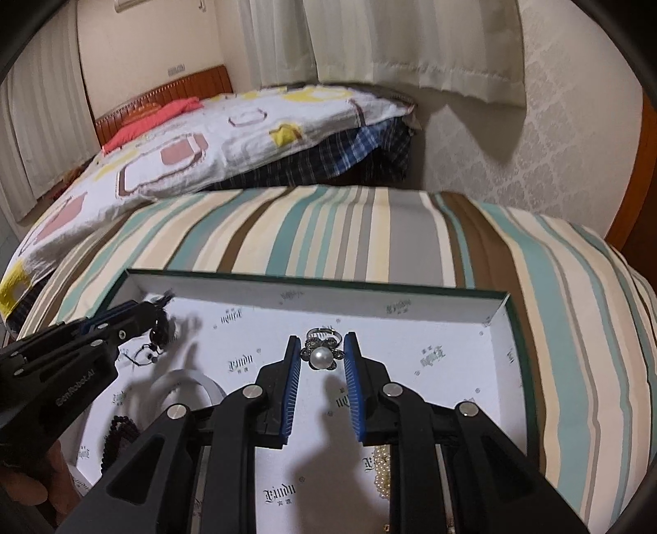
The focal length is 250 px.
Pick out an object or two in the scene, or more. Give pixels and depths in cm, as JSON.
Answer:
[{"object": "striped cover", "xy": [370, 234], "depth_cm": 22.1}]

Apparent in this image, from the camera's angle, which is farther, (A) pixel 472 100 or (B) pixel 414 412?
(A) pixel 472 100

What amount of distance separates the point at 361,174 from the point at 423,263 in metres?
0.65

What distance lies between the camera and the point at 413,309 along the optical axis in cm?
16.0

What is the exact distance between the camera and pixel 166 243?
0.27m

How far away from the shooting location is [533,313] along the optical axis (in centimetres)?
15.1

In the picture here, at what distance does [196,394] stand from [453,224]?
0.875 feet

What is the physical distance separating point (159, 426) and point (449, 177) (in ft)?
3.01

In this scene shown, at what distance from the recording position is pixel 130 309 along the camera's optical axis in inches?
5.13

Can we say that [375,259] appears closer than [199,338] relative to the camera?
No

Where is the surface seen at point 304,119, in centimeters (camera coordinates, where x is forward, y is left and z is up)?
(57.2, 4.4, 43.3)

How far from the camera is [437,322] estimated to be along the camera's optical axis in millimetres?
163

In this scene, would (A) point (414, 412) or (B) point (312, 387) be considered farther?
(B) point (312, 387)

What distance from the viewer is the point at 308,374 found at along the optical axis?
151 mm

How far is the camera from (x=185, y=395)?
0.14 meters

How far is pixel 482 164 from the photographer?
1.915ft

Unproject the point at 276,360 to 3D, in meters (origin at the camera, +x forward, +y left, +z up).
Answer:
(0.160, 0.029, -0.052)

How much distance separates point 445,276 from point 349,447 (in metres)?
0.15
